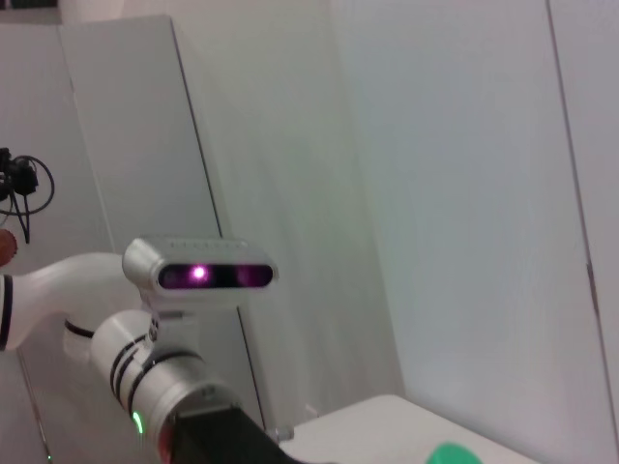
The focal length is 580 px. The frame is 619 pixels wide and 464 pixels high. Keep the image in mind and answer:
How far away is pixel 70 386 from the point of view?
1.808m

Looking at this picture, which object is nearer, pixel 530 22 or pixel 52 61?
pixel 530 22

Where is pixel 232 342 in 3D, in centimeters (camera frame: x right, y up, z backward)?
(-26.1, -34.0, -183.1)

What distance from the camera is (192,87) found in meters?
1.803

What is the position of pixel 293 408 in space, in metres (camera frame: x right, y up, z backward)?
(-0.063, -0.484, -1.628)

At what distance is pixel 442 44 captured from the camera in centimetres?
63.6

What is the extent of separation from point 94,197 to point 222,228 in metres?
0.385

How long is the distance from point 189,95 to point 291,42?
0.708 metres

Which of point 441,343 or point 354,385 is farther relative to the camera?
point 354,385

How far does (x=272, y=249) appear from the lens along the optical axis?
152.8 cm

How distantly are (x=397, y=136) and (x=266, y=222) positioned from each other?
0.819 m

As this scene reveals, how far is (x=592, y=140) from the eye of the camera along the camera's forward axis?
0.500m

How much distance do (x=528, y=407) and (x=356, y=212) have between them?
22.21 inches

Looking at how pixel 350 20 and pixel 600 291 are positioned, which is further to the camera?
pixel 350 20

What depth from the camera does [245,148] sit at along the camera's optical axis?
60.79 inches

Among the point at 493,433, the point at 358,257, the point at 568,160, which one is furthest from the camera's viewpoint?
the point at 358,257

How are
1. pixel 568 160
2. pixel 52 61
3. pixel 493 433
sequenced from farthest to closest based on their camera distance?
pixel 52 61 → pixel 493 433 → pixel 568 160

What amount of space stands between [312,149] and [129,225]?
0.777 metres

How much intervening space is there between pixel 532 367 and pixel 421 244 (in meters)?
0.203

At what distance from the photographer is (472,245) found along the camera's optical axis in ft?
2.176

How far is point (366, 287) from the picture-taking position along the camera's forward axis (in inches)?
45.59

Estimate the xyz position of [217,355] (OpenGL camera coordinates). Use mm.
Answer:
(-307, -375, -1816)

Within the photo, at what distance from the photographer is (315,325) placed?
1.392m
